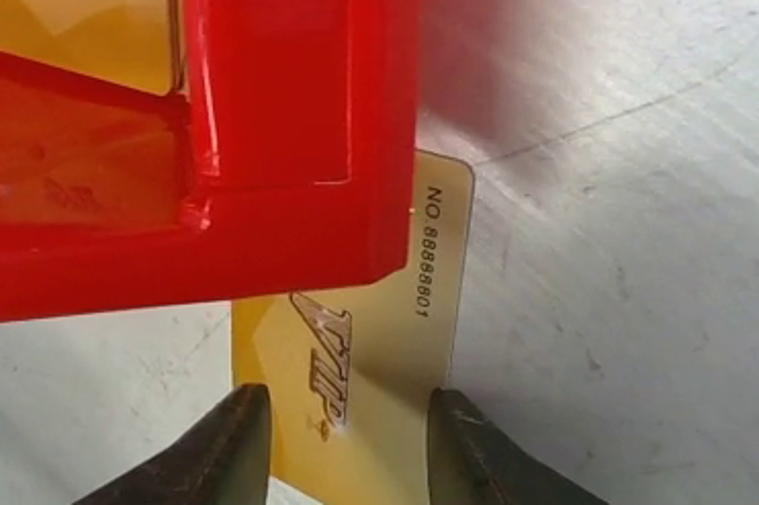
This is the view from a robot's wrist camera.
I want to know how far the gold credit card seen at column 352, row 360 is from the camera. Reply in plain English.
The gold credit card seen at column 352, row 360 appears at a camera distance of 160 millimetres.
